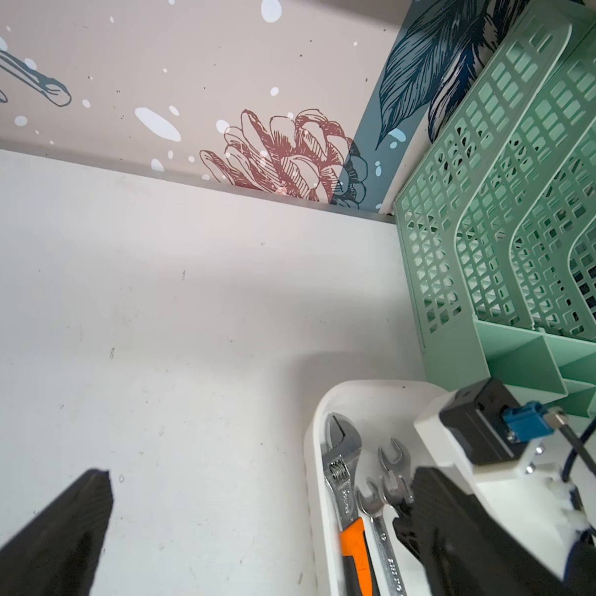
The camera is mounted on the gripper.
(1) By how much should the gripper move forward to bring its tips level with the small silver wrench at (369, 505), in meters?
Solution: 0.133 meters.
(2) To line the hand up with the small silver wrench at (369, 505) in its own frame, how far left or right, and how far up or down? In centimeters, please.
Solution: Right 10.0 centimeters and down 22.3 centimeters.
